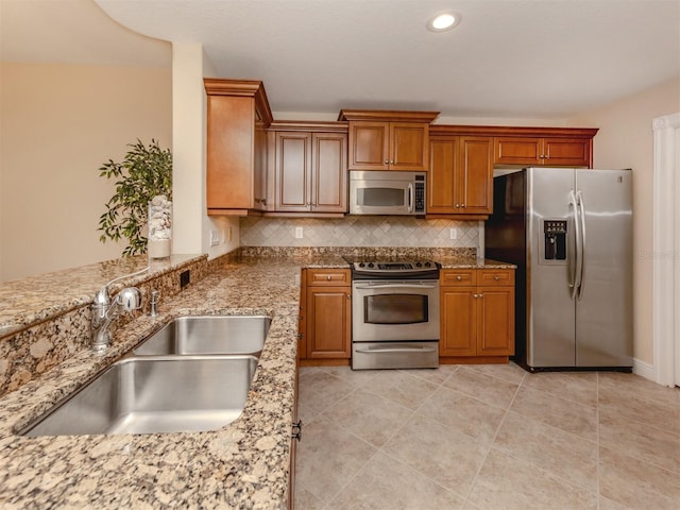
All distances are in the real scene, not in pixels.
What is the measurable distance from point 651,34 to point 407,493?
293cm

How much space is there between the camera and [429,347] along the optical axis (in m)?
2.89

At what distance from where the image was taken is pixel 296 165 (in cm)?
309

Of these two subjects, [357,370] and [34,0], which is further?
[357,370]

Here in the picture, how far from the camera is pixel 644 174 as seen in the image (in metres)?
2.74

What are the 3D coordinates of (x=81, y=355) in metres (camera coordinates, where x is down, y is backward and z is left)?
(0.28, -0.91, 0.71)

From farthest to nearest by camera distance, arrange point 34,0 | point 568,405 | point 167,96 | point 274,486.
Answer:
point 167,96
point 568,405
point 34,0
point 274,486

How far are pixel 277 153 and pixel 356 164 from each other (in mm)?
731

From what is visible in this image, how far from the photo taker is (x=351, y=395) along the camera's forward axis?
241 cm

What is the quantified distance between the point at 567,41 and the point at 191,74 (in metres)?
2.40

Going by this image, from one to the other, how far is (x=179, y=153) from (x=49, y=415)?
6.08 ft

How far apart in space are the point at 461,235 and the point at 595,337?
57.4 inches

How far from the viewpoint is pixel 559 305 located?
2.80 meters

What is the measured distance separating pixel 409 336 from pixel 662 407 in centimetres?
175

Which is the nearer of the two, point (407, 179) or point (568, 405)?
point (568, 405)

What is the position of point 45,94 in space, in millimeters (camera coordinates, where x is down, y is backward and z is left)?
(-1301, -2680, 2382)

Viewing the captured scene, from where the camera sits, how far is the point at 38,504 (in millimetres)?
427

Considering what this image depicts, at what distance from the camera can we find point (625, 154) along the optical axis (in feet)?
9.55

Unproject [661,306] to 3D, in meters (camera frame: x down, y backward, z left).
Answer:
(0.41, -2.64, -2.56)

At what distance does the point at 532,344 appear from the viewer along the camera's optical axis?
9.20 ft

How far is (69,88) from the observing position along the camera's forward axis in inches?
106

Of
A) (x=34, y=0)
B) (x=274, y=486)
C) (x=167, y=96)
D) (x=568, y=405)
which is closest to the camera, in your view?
(x=274, y=486)

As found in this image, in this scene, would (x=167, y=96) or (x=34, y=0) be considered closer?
(x=34, y=0)
